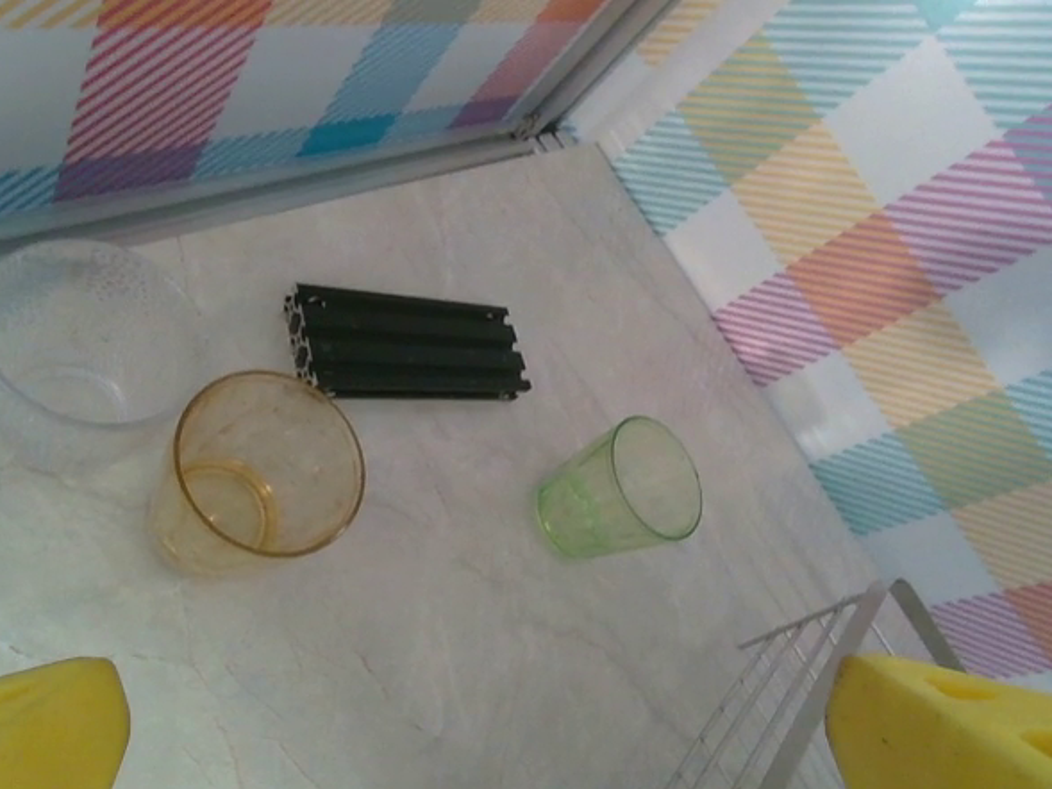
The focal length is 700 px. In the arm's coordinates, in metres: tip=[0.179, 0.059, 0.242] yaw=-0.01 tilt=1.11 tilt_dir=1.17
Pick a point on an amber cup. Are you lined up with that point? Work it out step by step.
Amber cup: at (267, 473)
Spot straight below the gripper: (96, 782)
Offset right in the picture ≈ 0.040 m
Offset up in the picture ≈ 0.129 m
Picture right, in the arm's axes = (cos(yaw), sin(yaw)) = (cos(-0.01), sin(-0.01)) = (1.000, -0.010)
Picture up, in the arm's axes = (-sin(yaw), cos(yaw)) = (0.010, 1.000)
Move = offset right · picture right + offset up · picture up = 0.040 · (1.000, -0.010) + 0.129 · (0.010, 1.000) = (0.041, 0.129) m
Goal = tip + move = (0.179, 0.059) + (0.041, 0.129) = (0.220, 0.188) m
Distance to move = √(0.041² + 0.129²) = 0.135 m
Lined up (within 0.02 m)? 0.135 ≥ 0.02, so no
